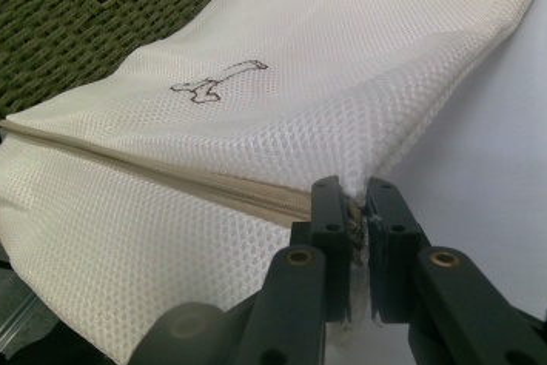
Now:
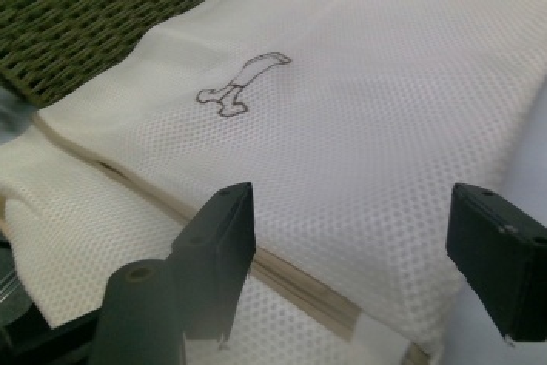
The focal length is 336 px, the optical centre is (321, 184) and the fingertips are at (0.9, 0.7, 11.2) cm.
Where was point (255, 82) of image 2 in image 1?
[230, 79]
